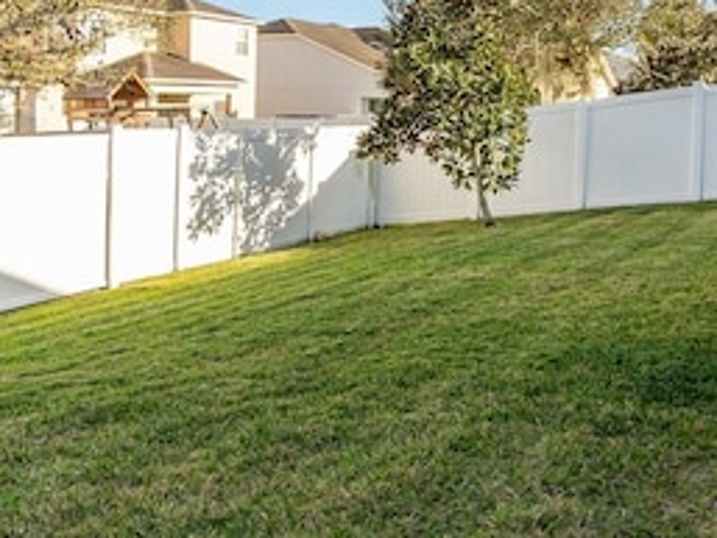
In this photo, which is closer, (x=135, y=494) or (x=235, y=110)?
(x=135, y=494)

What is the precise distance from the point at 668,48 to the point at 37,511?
21.6m

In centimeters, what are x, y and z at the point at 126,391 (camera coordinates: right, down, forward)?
(-109, 59, 533)

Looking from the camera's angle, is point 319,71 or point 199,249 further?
point 319,71

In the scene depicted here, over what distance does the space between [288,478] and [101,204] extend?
7210mm

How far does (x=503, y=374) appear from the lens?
5.02m

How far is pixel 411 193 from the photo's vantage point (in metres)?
16.1

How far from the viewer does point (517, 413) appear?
4.40 meters

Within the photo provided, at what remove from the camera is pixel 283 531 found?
3.39 metres

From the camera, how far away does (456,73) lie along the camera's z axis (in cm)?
1364

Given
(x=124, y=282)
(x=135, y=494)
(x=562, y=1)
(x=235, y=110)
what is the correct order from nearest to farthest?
1. (x=135, y=494)
2. (x=124, y=282)
3. (x=562, y=1)
4. (x=235, y=110)

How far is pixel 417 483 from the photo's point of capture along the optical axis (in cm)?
371

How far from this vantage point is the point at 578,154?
14387mm

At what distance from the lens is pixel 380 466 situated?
390cm

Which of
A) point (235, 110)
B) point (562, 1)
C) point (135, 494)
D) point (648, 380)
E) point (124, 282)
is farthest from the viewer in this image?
point (235, 110)

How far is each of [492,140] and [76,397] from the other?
9.53 metres

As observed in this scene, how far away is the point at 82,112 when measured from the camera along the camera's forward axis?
2626 centimetres

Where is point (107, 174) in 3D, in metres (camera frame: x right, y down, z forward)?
(-2.37, -0.91, 10.66)

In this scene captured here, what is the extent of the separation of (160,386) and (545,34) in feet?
55.1

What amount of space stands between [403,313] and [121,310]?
9.09 ft

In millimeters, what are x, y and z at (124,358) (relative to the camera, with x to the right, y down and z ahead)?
(-1291, 498, 6216)

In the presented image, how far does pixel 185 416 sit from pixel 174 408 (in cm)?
17

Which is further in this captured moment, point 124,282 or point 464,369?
point 124,282
